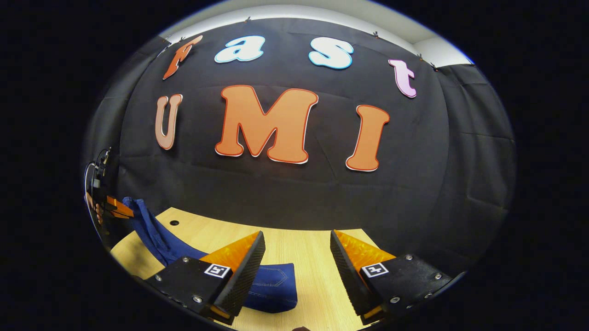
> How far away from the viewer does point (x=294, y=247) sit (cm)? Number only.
50.8
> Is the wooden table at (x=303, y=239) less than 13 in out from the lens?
Nope.
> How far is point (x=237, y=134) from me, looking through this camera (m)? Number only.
0.455
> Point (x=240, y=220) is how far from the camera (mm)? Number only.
603
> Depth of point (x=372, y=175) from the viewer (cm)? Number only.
54.3
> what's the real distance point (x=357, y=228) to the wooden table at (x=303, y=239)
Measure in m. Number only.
0.290
